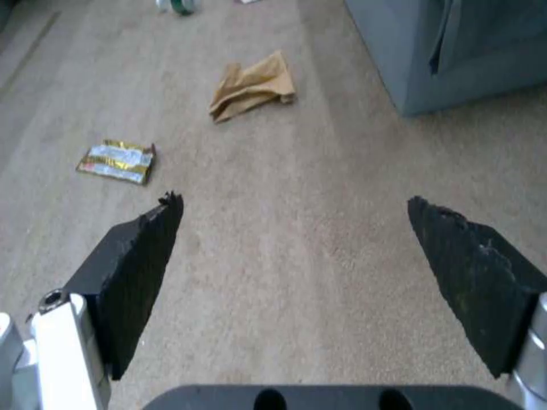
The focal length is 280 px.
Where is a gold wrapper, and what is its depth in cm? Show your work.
Pixel: (117, 161)
Opposite edges: (112, 178), (120, 141)
Span in pixels = √((120 - 112)² + (178 - 141)²) = 38 px
Real span ≈ 7.7 cm
Distance = focal length × real span / span in pixels = 280 × 7.7 / 38 = 56.7 cm
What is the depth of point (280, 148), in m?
0.528
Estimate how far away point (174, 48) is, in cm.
81.1
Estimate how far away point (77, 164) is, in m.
0.626
